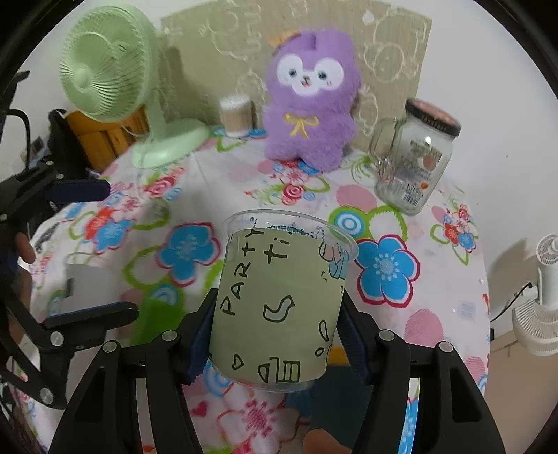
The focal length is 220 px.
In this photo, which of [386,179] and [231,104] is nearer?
[386,179]

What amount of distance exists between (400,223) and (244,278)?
23.5 cm

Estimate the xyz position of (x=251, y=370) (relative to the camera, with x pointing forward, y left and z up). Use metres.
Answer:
(0.063, 0.009, -0.045)

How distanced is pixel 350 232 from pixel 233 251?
17.5 centimetres

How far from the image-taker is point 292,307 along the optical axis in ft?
0.231

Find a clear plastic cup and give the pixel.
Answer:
[279, 297]

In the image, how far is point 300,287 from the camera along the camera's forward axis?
0.240ft

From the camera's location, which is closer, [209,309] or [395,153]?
[209,309]

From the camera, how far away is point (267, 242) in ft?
0.263

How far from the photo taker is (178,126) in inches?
14.33

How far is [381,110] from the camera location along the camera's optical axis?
0.274 meters

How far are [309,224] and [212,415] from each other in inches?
6.53

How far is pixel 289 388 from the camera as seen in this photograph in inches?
2.60

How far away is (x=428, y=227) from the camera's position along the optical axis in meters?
0.236

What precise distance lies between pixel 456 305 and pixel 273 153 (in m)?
0.315

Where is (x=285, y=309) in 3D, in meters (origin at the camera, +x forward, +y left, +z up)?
(0.070, -0.003, -0.024)

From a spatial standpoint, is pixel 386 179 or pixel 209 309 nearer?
pixel 209 309

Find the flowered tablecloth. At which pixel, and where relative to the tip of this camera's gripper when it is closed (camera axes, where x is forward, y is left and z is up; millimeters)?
(384,269), offset (73, -110, 4)

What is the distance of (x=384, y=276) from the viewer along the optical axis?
19.7cm
